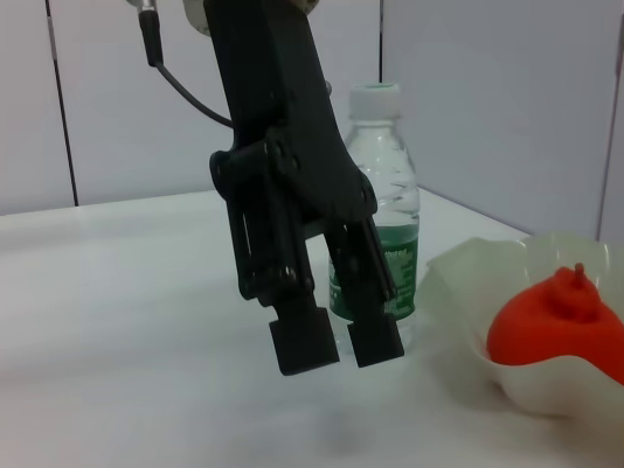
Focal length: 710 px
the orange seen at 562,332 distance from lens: 39.8 centimeters
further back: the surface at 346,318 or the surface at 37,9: The surface at 37,9
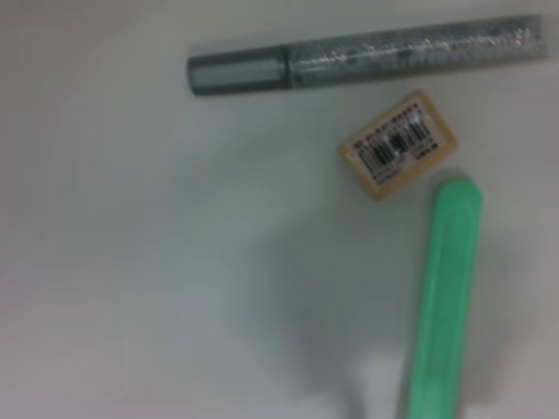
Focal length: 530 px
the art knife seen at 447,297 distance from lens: 17.7 centimeters
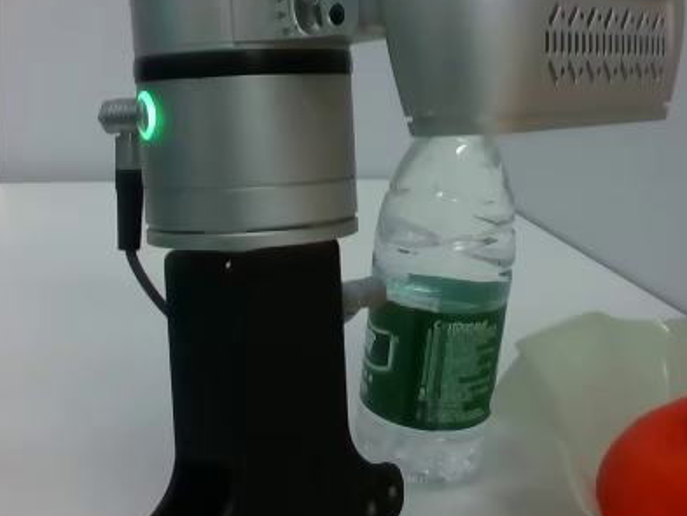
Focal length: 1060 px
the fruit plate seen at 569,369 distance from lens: 48.6 centimeters
